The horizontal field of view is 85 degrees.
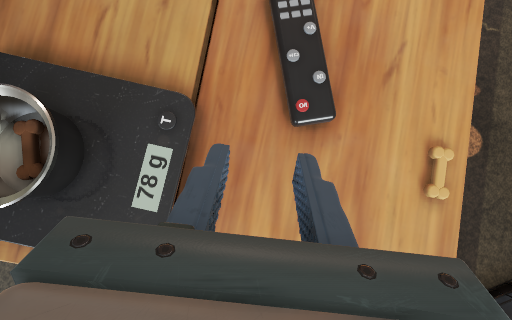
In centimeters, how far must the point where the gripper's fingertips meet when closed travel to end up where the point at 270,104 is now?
14.4

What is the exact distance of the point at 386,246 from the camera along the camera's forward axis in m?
0.283

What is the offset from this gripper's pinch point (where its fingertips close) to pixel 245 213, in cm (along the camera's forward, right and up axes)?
(11.9, -1.4, -5.2)

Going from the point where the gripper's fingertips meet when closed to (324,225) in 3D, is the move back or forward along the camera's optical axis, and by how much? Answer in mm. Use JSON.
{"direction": "back", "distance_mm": 61}

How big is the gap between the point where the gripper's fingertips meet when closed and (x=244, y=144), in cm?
12.7

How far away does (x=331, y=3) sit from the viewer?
1.006 ft

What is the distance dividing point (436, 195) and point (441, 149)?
0.047m

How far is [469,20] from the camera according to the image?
30.9cm

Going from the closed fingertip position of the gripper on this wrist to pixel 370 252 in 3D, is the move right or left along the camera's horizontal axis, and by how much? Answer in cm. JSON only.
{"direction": "right", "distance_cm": 2.8}

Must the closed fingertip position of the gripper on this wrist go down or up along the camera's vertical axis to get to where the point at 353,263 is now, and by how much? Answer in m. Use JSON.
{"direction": "down", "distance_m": 0.024}

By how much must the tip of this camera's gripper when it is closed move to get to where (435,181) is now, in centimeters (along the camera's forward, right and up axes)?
(11.9, 17.8, -2.0)

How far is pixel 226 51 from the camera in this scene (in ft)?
0.977

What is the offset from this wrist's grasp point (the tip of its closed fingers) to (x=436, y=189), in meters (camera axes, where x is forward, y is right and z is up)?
(0.117, 0.178, -0.028)

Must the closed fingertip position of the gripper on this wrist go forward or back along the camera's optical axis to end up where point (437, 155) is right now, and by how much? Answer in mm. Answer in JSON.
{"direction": "forward", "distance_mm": 120}

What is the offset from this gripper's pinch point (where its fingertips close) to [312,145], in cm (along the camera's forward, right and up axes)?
(12.7, 5.5, 1.7)

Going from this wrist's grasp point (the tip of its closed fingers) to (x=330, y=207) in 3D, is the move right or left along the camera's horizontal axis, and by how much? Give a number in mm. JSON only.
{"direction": "right", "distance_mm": 27}

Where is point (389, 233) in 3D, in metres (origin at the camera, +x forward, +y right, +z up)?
(0.285, 0.136, -0.075)

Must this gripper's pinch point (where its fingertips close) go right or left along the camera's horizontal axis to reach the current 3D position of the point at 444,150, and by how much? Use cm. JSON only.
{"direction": "right", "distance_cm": 18.9}
